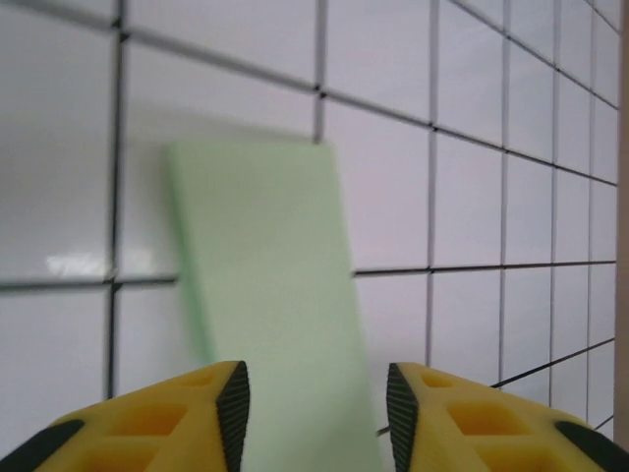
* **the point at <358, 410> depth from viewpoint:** 233 mm.
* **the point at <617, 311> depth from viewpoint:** 513 mm.
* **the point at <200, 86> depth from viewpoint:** 173 mm.
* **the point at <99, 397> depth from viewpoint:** 149 mm.
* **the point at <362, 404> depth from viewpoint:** 235 mm.
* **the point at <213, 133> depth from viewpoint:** 176 mm.
